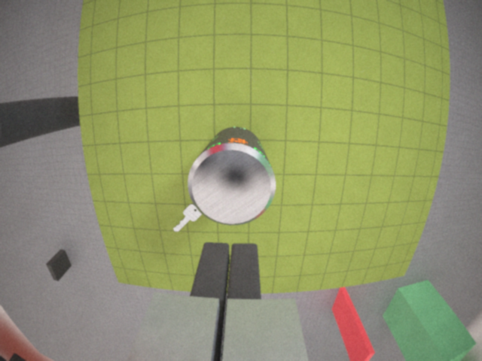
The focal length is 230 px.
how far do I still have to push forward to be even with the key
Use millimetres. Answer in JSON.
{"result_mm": 174}
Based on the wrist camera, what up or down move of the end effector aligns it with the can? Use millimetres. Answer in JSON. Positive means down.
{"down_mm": -23}
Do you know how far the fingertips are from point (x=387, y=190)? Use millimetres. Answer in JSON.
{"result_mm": 290}
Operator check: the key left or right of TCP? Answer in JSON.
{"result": "left"}
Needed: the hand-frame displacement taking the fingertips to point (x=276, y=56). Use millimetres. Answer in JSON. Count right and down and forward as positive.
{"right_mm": 44, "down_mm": -134, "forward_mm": 178}
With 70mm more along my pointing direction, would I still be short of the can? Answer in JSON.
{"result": false}
